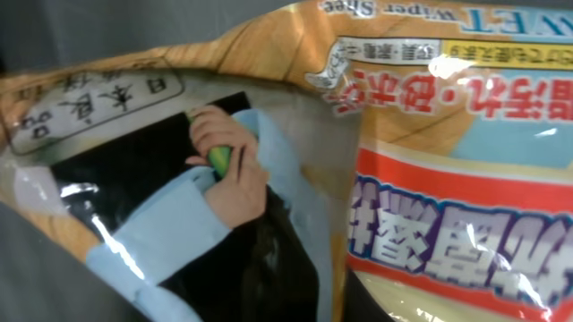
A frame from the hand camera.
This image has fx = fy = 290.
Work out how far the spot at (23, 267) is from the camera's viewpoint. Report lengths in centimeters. Looks like 10.2 cm.
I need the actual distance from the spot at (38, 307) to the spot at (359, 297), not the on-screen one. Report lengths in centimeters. My estimate is 12.1 cm.
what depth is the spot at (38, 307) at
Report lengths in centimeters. I'd estimate 10.9 cm.
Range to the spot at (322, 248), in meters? Roughly 0.081 m.
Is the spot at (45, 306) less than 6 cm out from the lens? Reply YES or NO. NO
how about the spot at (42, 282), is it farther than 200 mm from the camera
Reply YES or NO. NO
